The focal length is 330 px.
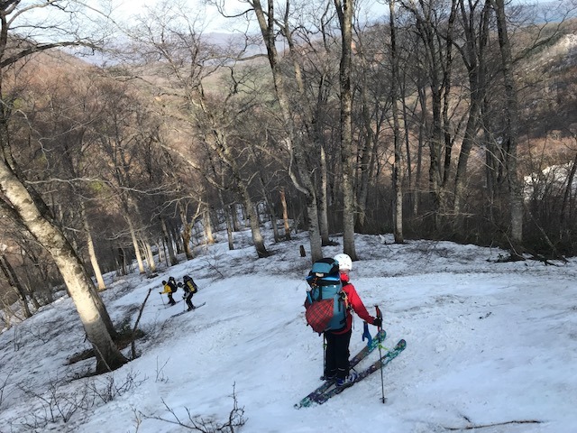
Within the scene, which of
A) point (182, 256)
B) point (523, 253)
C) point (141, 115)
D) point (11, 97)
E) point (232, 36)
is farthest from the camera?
point (182, 256)

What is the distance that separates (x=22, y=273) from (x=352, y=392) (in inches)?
1350

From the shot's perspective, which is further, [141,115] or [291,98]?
[141,115]

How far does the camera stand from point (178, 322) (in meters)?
10.6

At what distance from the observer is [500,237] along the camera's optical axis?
13.4 m

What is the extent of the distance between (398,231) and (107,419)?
544 inches

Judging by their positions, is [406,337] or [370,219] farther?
[370,219]

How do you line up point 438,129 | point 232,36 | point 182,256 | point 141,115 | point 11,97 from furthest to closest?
point 182,256
point 141,115
point 438,129
point 232,36
point 11,97

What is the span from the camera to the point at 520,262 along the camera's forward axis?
10250 millimetres

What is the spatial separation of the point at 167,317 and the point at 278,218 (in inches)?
1308

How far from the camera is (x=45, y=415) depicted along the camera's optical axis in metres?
4.83

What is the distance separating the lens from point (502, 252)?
12367 mm

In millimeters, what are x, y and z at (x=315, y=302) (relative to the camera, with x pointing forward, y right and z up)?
(4230, 352, -1102)

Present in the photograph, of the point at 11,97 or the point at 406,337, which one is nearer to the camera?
the point at 406,337

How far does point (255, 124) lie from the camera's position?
20719 mm

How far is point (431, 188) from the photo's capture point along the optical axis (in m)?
16.5

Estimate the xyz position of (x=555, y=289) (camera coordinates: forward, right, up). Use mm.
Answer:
(5996, 4850, -1317)

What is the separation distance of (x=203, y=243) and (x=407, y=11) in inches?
1058

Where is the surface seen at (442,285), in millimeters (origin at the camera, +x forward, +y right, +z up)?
(7566, 3519, -1579)

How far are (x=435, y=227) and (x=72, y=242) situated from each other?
65.1 ft

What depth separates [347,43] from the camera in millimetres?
10836

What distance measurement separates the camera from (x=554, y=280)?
22.8ft

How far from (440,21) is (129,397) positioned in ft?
66.3
